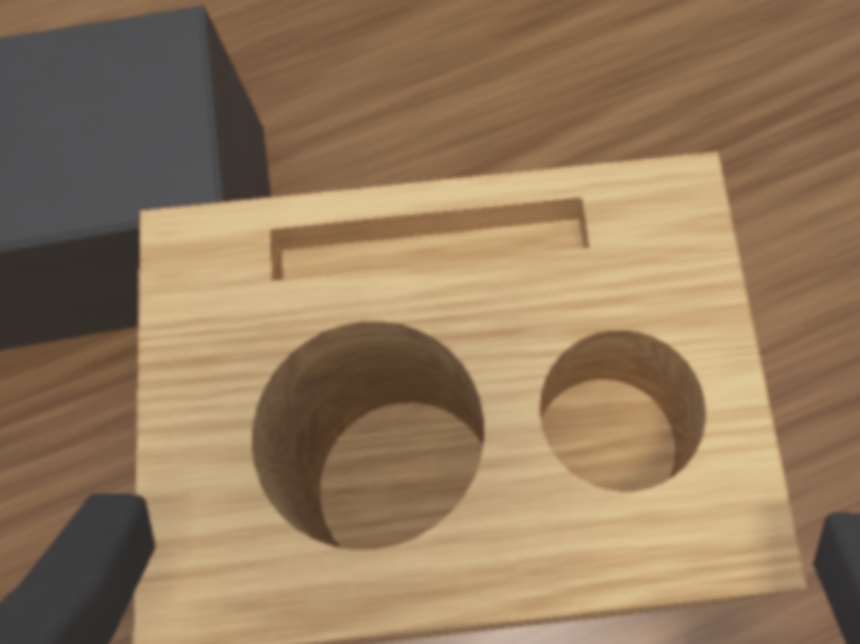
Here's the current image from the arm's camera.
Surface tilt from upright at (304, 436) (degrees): 0
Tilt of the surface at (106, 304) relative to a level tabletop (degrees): 90
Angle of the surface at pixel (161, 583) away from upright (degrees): 90
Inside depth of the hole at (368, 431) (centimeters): 5.7
